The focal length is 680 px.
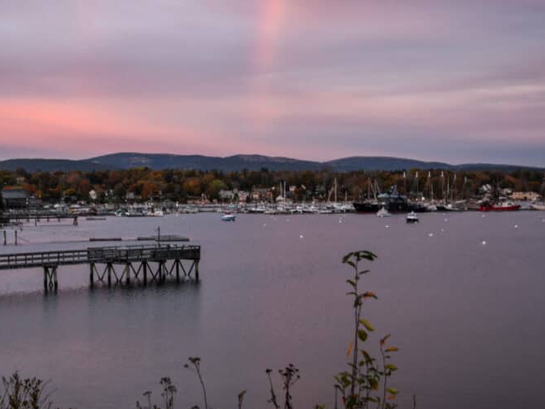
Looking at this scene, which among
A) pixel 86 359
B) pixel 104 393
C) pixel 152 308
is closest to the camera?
pixel 104 393

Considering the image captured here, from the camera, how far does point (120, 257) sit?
158 feet

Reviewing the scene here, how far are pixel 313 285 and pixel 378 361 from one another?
85.4 feet

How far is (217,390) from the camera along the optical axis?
2227 cm

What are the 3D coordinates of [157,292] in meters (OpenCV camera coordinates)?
(-7.68, 5.89, 44.48)

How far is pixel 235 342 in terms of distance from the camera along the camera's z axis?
30.5 metres

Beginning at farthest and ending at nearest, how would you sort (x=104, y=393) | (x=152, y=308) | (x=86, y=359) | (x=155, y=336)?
(x=152, y=308) > (x=155, y=336) > (x=86, y=359) > (x=104, y=393)

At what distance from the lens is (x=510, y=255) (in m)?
78.7

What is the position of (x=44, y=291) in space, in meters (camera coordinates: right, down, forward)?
(-15.34, 5.90, 44.40)

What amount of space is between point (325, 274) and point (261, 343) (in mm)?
28808

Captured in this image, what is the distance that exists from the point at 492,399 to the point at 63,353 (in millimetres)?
16225

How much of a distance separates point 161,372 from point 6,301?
66.4ft

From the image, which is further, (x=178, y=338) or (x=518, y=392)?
(x=178, y=338)

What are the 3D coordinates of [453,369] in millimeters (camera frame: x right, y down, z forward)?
(6766, 6225, 26007)

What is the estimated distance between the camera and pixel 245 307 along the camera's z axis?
40.2 m

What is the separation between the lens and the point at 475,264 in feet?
224

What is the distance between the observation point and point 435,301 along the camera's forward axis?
4376 cm

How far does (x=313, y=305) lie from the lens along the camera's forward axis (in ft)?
137

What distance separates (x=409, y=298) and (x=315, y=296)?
19.9ft

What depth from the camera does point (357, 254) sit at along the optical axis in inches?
241

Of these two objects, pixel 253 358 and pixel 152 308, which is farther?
pixel 152 308

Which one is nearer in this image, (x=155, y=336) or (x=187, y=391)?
(x=187, y=391)

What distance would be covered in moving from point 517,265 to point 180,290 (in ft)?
119
